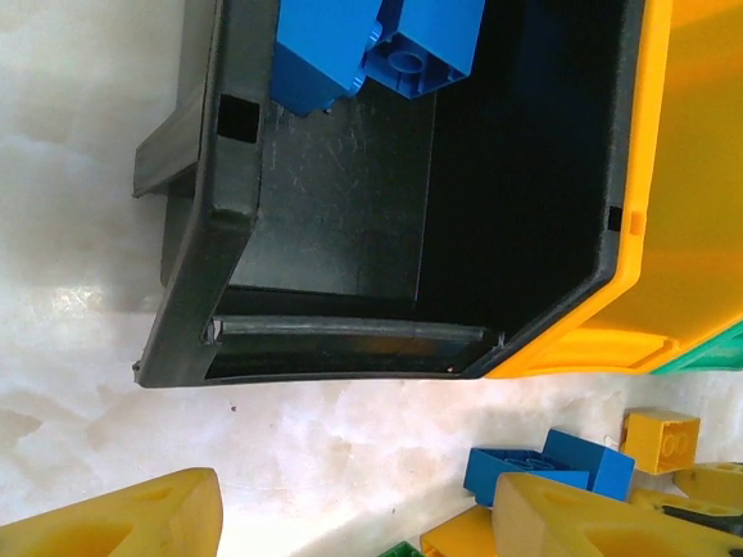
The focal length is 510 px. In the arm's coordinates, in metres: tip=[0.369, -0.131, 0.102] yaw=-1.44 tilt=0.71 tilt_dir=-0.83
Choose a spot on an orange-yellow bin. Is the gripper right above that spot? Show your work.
Orange-yellow bin: at (696, 193)
Spot straight below the gripper: (205, 401)
Offset right in the picture: about 0.210 m
Offset up in the picture: about 0.080 m
Picture right, in the arm's axes = (cos(yaw), sin(yaw)) = (cos(-1.44), sin(-1.44)) = (0.130, -0.991)
Picture up, in the arm's axes = (-sin(yaw), cos(yaw)) = (0.991, 0.130)
Move = offset right * picture right + offset up * picture up = 0.210 * (0.130, -0.991) + 0.080 * (0.991, 0.130) = (0.107, -0.198) m
Goal = tip + move = (0.369, -0.131) + (0.107, -0.198) = (0.476, -0.329) m
Distance to move = sqrt(0.107^2 + (-0.198)^2) = 0.225 m
Lined up (within 0.02 m)? 0.225 >= 0.02, so no
